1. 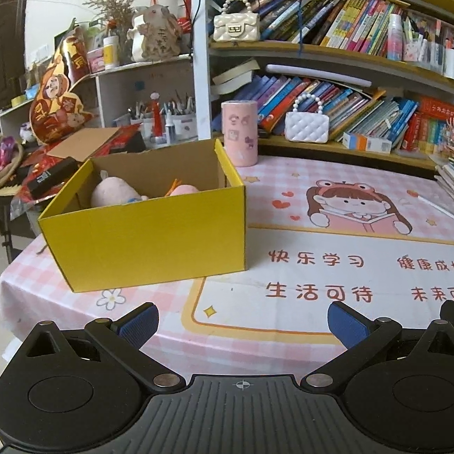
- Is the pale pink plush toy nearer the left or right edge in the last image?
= left
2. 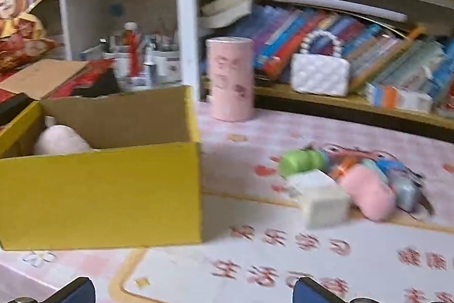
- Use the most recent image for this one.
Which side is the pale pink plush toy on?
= right
